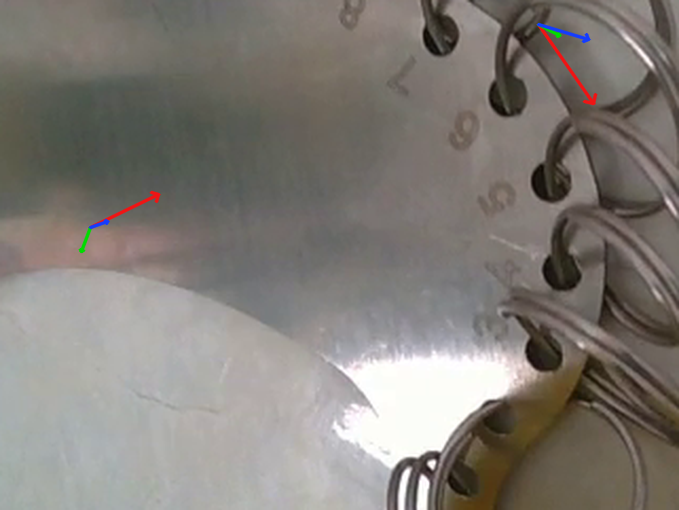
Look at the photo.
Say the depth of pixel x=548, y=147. 8.1 centimeters
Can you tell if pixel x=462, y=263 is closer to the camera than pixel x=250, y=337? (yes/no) yes
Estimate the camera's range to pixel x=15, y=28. 12.9 centimeters
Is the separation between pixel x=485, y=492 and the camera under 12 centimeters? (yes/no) yes
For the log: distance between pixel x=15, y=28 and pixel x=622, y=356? 9.9 centimeters
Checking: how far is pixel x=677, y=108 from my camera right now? 7.5 centimeters
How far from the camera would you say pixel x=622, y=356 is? 8.1 centimeters
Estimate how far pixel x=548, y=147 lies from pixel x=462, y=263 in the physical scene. 1.7 centimeters
